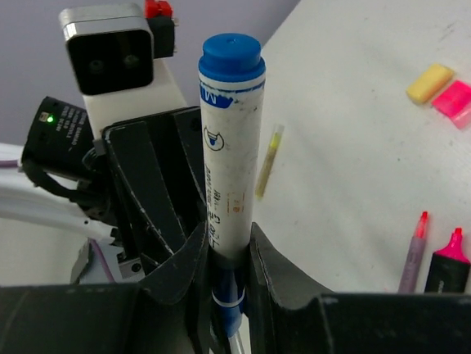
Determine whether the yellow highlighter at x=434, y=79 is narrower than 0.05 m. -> yep
